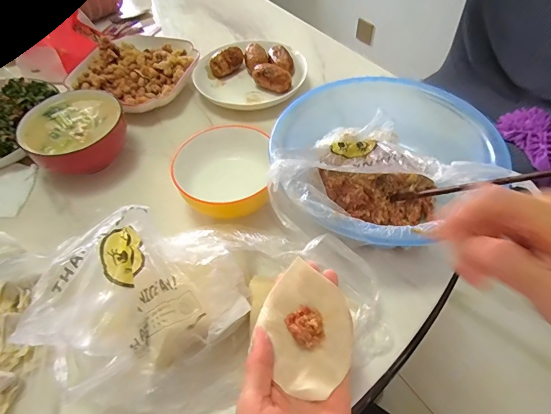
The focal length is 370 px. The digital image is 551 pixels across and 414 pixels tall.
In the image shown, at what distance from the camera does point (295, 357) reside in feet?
0.903

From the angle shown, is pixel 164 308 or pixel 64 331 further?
pixel 164 308

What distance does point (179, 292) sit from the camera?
291mm

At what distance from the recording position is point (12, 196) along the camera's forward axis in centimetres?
47.2

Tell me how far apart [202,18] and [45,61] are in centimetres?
30.9

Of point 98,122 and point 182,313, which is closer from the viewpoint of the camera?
point 182,313

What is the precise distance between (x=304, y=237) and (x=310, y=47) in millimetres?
442

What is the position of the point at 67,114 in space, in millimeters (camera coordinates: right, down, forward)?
(-269, -120, 478)

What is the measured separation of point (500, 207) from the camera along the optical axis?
0.205m

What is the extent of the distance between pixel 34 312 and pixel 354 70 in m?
0.553

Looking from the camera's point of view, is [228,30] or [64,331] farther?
[228,30]

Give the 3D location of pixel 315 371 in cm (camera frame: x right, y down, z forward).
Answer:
(2.9, 11.8, 26.6)

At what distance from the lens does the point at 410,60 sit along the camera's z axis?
1723mm

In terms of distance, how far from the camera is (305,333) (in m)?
0.270

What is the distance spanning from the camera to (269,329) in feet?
0.929

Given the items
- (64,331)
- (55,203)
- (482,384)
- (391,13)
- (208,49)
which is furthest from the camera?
(391,13)

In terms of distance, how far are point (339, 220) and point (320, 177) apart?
0.091 metres

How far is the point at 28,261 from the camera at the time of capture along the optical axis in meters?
0.384

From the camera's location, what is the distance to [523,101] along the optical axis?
104.2cm

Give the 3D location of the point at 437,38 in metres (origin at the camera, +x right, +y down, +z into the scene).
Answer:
(0.704, -0.735, 1.614)

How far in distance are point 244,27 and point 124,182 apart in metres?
0.427

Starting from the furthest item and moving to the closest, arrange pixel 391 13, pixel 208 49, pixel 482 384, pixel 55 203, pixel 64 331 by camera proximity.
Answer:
pixel 391 13 > pixel 482 384 > pixel 208 49 > pixel 55 203 > pixel 64 331

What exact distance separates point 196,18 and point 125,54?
225 mm
